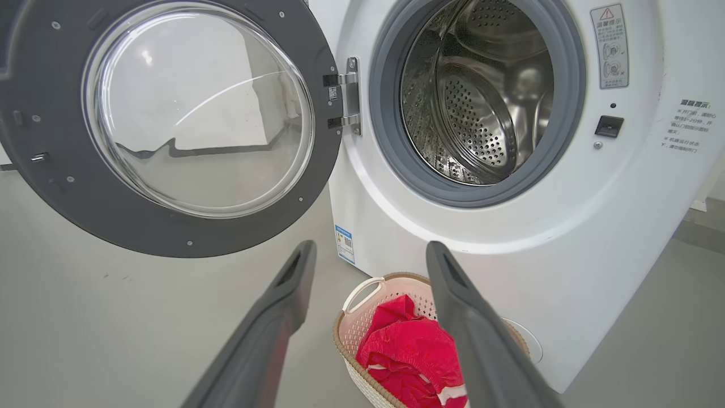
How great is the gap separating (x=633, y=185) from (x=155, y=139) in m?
0.599

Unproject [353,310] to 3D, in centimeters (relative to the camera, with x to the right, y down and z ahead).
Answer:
(-1.7, 15.9, 54.0)

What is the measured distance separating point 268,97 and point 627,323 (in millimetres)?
910

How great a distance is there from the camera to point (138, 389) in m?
0.565

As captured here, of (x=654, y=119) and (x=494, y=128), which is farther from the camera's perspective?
(x=494, y=128)

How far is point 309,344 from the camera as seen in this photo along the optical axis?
0.637 meters

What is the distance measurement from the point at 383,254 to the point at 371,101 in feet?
1.117

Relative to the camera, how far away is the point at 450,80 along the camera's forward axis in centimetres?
78.4

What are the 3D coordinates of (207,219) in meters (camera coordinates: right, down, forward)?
(-0.263, -0.016, 0.470)

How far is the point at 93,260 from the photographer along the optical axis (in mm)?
965

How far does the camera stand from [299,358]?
1.994ft

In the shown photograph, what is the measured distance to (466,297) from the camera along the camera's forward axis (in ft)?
0.266

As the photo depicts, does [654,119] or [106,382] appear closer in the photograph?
[654,119]

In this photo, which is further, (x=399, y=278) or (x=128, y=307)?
(x=128, y=307)

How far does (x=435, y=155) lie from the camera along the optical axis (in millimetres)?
829

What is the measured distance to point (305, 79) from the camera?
18.48 inches

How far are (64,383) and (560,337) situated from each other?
1.004 m
